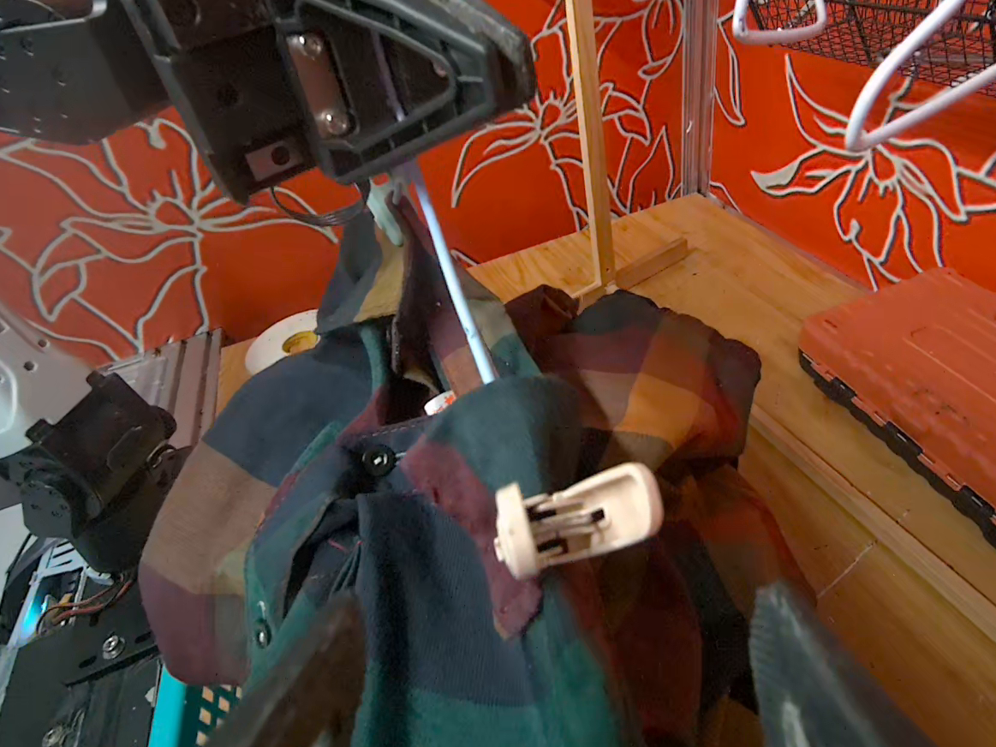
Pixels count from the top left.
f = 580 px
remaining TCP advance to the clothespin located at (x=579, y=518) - 26 mm
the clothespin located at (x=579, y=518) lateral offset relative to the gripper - 2 mm to the right
